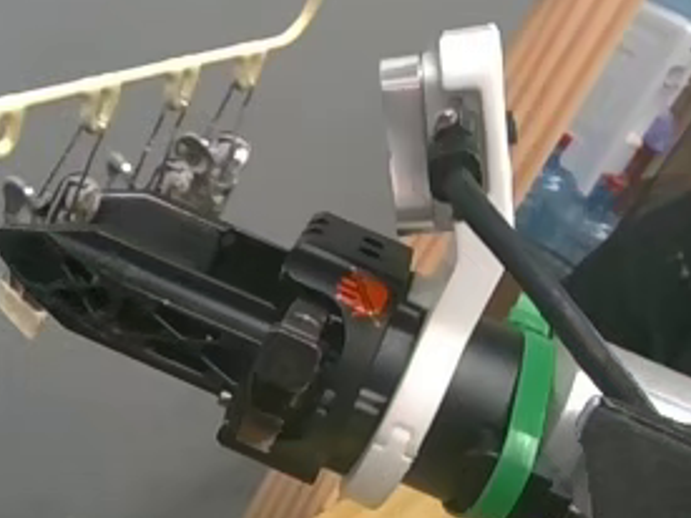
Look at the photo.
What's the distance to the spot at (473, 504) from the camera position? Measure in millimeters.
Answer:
About 265 millimeters from the camera.
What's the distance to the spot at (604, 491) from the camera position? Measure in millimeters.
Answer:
About 108 millimeters from the camera.
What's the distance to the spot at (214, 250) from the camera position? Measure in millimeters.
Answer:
About 285 millimeters from the camera.
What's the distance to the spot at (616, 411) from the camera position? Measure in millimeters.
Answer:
About 110 millimeters from the camera.
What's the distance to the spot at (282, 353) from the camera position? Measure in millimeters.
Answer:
About 245 millimeters from the camera.
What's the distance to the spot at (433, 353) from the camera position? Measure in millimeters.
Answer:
About 257 millimeters from the camera.
